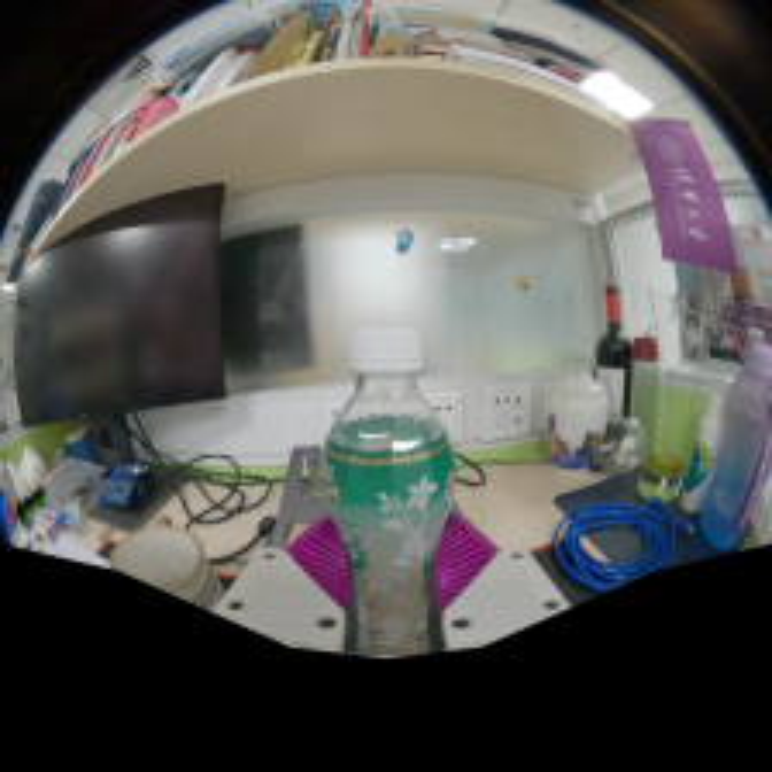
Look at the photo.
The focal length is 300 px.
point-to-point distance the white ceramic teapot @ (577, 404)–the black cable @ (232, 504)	19 inches
